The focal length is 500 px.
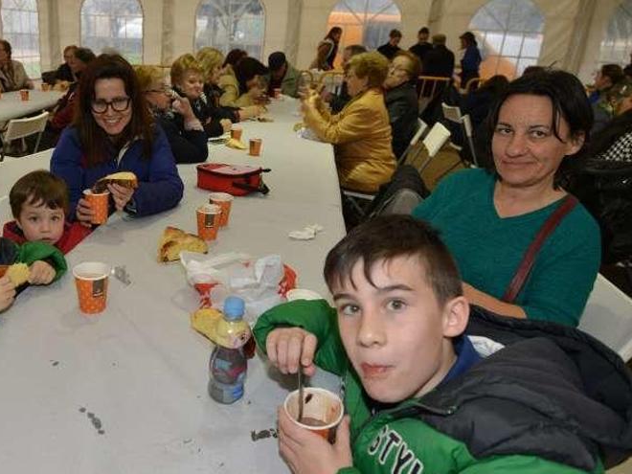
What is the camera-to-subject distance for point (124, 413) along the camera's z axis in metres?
1.10

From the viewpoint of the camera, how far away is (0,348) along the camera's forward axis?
4.09 feet

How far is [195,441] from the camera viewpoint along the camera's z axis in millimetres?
1051

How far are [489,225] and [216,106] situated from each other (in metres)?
3.78

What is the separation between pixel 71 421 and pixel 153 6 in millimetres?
12554

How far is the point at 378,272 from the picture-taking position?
1040 mm

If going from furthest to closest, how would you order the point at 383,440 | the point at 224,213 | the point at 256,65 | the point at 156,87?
1. the point at 256,65
2. the point at 156,87
3. the point at 224,213
4. the point at 383,440

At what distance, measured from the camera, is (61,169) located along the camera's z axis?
96.2 inches

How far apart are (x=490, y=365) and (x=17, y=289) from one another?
4.84 feet

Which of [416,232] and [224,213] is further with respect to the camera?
[224,213]

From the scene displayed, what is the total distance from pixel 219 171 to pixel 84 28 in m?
11.5

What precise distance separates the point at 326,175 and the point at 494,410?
8.56ft

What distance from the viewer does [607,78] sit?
6422mm

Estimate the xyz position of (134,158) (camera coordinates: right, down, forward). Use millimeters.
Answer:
(-939, -406, 2520)

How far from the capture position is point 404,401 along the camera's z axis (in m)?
1.04

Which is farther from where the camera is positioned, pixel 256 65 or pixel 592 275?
pixel 256 65

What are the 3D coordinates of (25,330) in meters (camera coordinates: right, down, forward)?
(-0.80, 0.26, 1.33)

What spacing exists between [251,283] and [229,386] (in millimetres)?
485

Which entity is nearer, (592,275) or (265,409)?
(265,409)

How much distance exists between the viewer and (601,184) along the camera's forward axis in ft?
11.9

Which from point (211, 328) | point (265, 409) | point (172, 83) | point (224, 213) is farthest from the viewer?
point (172, 83)

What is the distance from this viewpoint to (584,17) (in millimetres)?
11132

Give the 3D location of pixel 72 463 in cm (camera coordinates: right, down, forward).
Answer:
(-48, 45, 95)
